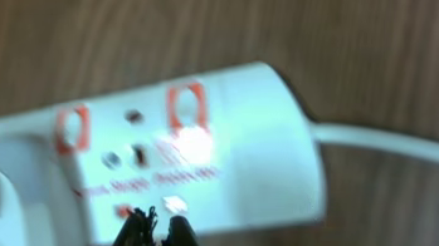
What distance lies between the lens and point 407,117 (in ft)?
0.630

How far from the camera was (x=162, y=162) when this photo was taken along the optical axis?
0.178m

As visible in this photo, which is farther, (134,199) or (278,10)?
(278,10)

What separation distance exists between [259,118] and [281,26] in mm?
54

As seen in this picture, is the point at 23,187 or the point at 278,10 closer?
the point at 23,187

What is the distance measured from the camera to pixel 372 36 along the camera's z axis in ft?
0.639

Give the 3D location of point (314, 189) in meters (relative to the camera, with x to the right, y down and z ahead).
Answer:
(0.037, 0.026, 0.172)

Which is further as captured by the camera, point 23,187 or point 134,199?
point 134,199

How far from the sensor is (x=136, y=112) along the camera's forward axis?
0.595 feet

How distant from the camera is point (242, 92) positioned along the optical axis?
17.6 cm

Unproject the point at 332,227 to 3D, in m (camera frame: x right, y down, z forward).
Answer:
(0.050, 0.046, 0.195)

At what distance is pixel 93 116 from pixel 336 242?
12.3 cm

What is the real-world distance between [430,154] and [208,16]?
11.4 centimetres

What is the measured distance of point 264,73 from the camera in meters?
0.178

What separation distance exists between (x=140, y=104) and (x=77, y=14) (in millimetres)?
73

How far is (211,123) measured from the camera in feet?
0.575

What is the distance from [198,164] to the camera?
176mm
